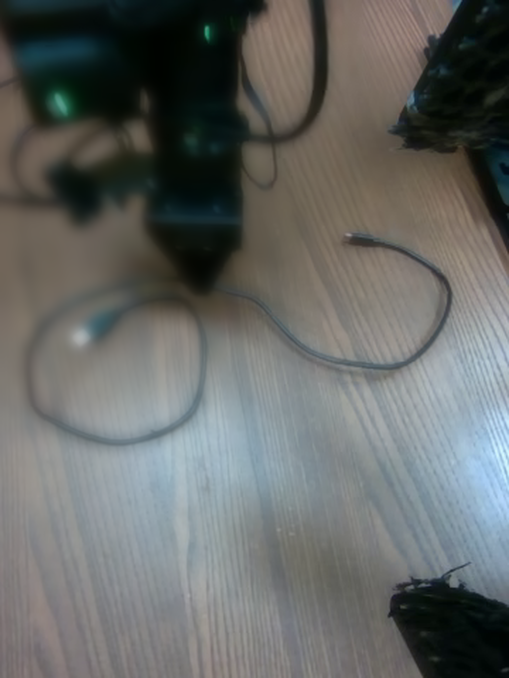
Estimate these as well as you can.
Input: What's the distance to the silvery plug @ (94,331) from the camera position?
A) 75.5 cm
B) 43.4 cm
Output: B)
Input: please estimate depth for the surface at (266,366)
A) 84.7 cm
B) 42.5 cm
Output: B)
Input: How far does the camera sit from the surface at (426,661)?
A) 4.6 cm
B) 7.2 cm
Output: B)
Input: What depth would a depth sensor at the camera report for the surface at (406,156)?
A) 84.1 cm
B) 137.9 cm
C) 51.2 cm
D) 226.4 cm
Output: C)
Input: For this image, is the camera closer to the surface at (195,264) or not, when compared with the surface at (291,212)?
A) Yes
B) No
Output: A)
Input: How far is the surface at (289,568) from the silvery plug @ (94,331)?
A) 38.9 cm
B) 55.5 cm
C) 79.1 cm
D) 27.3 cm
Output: D)
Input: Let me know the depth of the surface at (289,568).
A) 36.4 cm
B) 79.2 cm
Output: A)
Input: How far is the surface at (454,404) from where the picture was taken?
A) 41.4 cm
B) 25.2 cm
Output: A)
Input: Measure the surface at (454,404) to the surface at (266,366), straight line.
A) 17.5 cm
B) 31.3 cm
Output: A)
